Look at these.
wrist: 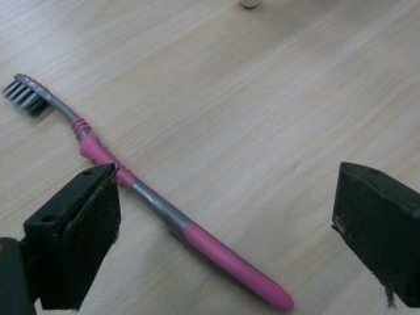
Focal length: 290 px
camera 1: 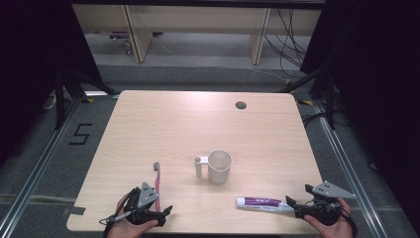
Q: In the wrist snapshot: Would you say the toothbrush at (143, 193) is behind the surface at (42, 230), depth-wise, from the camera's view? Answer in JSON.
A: {"value": true}
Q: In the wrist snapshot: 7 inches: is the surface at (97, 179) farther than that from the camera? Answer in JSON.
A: {"value": false}
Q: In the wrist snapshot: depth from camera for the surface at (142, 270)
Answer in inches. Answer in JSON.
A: {"value_in": 4.8}
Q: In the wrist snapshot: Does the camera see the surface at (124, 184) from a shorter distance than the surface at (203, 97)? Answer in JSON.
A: {"value": true}
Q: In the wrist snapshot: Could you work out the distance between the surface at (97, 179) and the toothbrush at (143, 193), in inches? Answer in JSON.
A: {"value_in": 1.9}
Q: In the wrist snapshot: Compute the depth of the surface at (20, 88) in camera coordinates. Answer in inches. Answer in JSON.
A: {"value_in": 6.5}
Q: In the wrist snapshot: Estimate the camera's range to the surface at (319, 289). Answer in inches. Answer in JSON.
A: {"value_in": 4.5}
